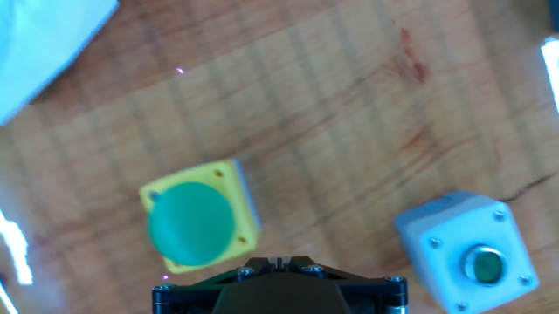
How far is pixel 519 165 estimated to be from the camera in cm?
36.6

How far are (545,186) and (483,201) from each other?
10.3cm

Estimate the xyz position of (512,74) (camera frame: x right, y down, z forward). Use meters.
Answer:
(0.209, -0.080, 0.361)

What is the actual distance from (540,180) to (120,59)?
0.40 meters

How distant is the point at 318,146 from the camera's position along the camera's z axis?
366 mm

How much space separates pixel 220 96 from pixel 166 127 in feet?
0.19

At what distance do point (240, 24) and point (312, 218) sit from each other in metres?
0.19

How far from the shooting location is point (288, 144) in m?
0.37

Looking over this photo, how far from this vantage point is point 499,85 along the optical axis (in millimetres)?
361

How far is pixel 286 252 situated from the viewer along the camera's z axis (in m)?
0.37

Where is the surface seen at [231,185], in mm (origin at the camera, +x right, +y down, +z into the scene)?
(-40, 18, 302)

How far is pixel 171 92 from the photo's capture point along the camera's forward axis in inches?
14.29

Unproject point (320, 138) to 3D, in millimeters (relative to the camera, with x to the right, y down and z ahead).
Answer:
(35, -23, 366)

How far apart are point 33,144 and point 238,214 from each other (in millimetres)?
213

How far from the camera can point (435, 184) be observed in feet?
1.21

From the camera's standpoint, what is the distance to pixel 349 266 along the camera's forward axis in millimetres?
373

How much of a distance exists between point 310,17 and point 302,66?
1.73 inches

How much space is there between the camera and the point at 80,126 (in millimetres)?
365
